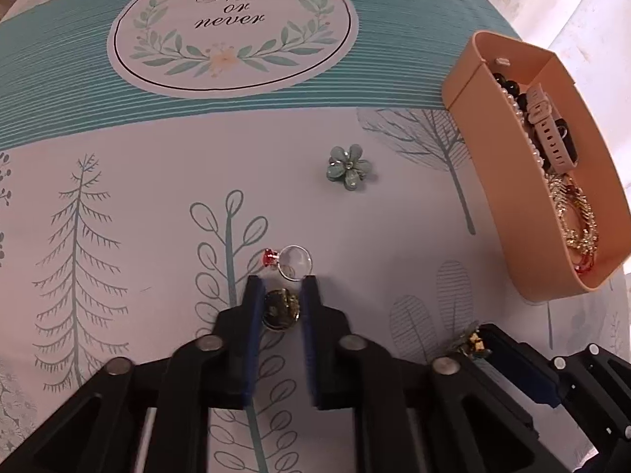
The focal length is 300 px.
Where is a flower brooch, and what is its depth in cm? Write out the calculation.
Position in the image: (349, 168)
Edge pixels: (330, 154), (367, 175)
Span in the image = √((367 - 330)² + (175 - 154)²) = 43 px
Real span ≈ 2.1 cm
Distance from the camera = focal length · real span / span in the image = 300 · 2.1 / 43 = 14.7 cm
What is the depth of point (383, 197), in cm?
15.1
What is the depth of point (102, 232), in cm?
13.6
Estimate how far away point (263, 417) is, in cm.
10.9
